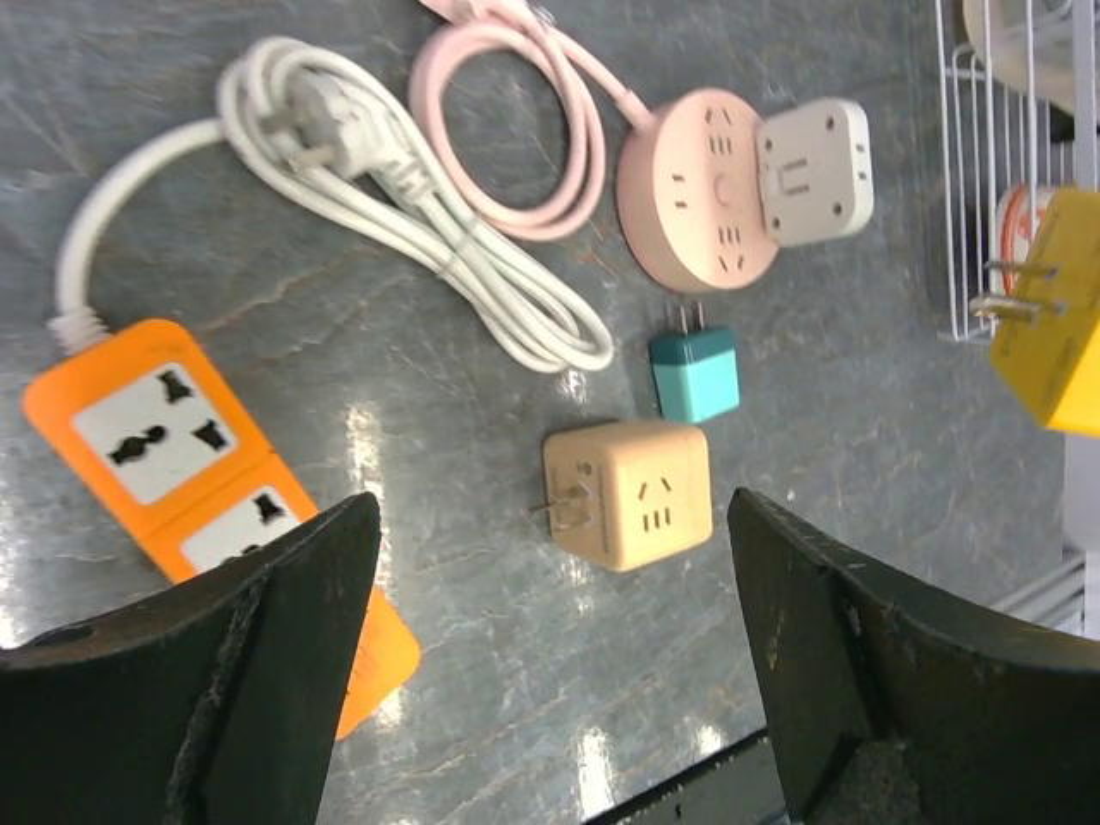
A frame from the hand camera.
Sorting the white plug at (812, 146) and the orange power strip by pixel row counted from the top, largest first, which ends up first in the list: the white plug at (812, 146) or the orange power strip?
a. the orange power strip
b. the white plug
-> a
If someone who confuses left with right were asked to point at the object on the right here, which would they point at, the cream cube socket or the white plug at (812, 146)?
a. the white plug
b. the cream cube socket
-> b
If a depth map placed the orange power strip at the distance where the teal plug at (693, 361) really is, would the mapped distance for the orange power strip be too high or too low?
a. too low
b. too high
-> b
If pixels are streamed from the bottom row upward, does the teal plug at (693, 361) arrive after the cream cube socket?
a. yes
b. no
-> a
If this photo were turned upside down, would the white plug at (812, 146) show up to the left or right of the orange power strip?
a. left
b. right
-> a
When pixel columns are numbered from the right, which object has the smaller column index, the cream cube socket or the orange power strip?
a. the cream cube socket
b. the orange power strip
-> a
